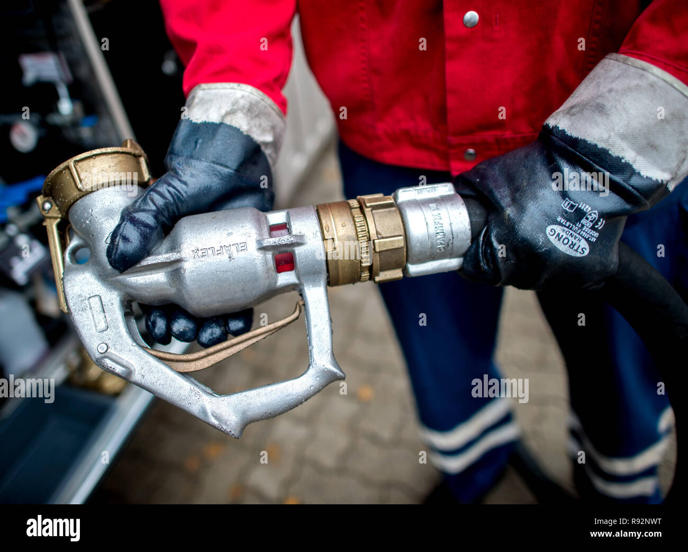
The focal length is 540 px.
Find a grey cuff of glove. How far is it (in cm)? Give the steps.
Pixel: (240, 113)
Opposite edges: (192, 89), (283, 134)
Span in pixels = sqrt((283 - 192)^2 + (134 - 89)^2) = 102 px
Real span: about 9.9 cm
Distance = focal length * real span / span in pixels = 540 * 9.9 / 102 = 52.4 cm
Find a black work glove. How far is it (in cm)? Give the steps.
Pixel: (185, 193)
Opposite edges: (158, 342), (218, 123)
Span in pixels = sqrt((218 - 158)^2 + (342 - 123)^2) = 227 px
Real span: about 21.5 cm
Distance = focal length * real span / span in pixels = 540 * 21.5 / 227 = 51.1 cm
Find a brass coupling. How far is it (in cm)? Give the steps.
Pixel: (82, 185)
Opposite edges: (48, 243), (125, 140)
Span in pixels = sqrt((125 - 48)^2 + (243 - 140)^2) = 129 px
Real span: about 11.7 cm
Distance = focal length * real span / span in pixels = 540 * 11.7 / 129 = 49.0 cm
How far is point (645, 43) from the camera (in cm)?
42.7
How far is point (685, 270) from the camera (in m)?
0.576
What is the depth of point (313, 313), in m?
0.478
